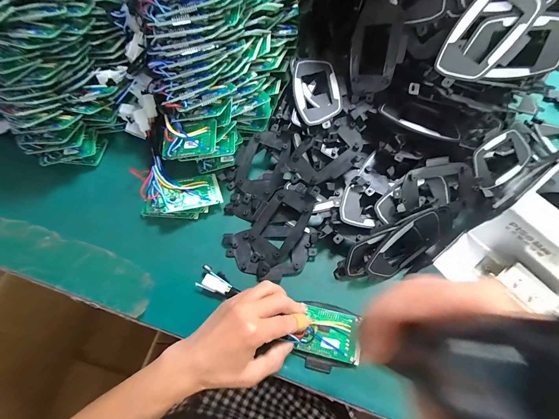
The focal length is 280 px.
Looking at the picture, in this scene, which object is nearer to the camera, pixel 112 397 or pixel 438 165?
pixel 112 397

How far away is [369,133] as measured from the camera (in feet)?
1.26

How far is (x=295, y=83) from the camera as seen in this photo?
39.0 centimetres

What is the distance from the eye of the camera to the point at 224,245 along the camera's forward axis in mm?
380

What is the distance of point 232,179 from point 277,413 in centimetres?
34.6

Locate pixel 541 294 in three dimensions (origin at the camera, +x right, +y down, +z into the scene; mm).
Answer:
(227, 74, 243)

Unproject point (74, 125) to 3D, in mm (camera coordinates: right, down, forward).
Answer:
(-286, -118, 390)

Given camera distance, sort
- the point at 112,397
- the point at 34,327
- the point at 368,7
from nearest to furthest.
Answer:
1. the point at 112,397
2. the point at 368,7
3. the point at 34,327

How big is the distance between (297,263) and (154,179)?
224 mm

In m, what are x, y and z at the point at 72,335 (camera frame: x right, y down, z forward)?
(-0.601, 0.366, 0.811)

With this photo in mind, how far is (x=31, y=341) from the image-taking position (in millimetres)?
746

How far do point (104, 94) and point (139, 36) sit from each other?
3.89 inches

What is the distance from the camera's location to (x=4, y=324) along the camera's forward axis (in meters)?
0.70

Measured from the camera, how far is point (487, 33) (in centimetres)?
29.4

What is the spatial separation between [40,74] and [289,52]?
0.35 meters

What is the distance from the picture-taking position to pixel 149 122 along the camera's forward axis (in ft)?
1.32

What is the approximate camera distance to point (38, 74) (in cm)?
35.4

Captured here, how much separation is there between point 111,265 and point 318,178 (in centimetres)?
28.6

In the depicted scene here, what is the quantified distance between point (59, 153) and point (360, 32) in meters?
0.45

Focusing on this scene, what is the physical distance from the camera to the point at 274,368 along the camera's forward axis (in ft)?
0.93

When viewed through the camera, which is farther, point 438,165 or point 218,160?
point 218,160

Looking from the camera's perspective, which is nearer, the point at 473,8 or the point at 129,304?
the point at 473,8

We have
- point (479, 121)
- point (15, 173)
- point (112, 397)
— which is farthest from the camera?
point (15, 173)
